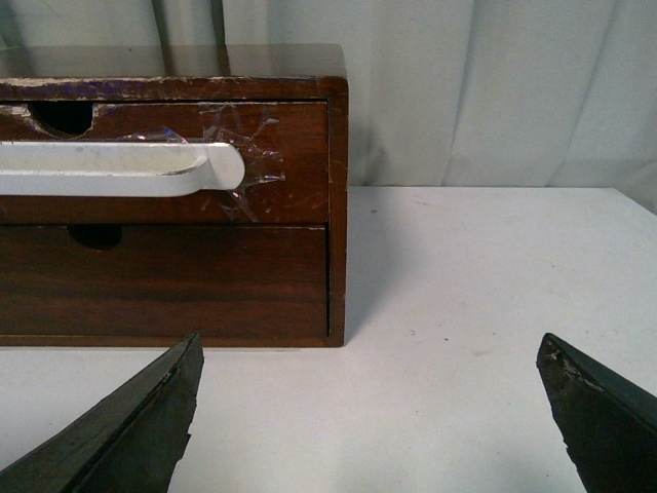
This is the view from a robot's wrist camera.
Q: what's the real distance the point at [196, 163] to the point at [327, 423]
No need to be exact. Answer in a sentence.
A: The vector from the point at [196, 163] to the point at [327, 423] has a length of 195 millimeters.
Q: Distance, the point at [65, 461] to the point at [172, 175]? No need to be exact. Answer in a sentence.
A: Measured in 3D, the distance from the point at [65, 461] to the point at [172, 175] is 188 millimeters.
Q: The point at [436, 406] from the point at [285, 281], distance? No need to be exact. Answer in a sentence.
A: The point at [285, 281] lies at a distance from the point at [436, 406] of about 144 millimeters.
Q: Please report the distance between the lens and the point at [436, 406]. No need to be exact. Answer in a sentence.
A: Relative to the camera, the point at [436, 406] sits at a depth of 299 millimeters.
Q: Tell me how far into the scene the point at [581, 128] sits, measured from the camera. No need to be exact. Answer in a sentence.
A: The point at [581, 128] sits 578 millimeters from the camera.
